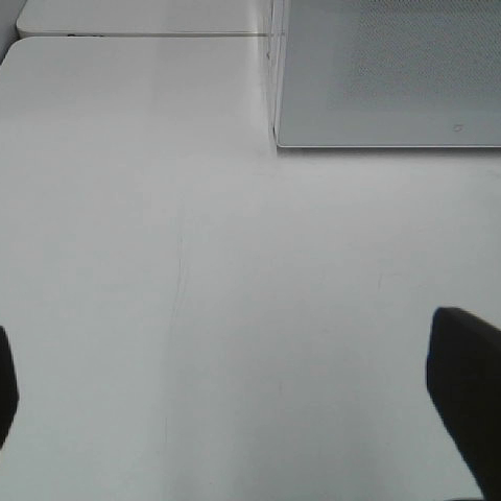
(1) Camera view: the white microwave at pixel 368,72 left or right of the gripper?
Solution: right
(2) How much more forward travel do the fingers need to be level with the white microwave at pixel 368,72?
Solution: 39.2 centimetres
